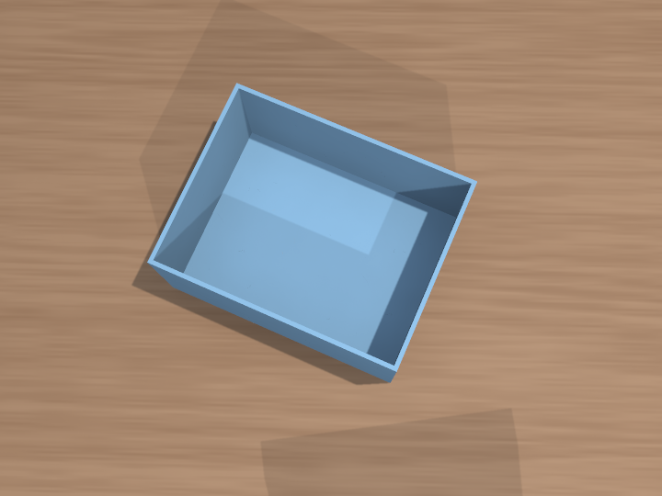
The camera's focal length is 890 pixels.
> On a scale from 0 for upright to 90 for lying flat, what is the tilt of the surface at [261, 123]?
0 degrees.
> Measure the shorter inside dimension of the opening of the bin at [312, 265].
12.3cm.
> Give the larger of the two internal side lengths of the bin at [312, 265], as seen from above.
16.0cm.
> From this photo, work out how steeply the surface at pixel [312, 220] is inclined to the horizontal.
0 degrees.
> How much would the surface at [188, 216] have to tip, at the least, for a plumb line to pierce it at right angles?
90 degrees.
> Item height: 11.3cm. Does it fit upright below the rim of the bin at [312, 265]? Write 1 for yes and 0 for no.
0
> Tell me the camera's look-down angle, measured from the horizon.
77 degrees.
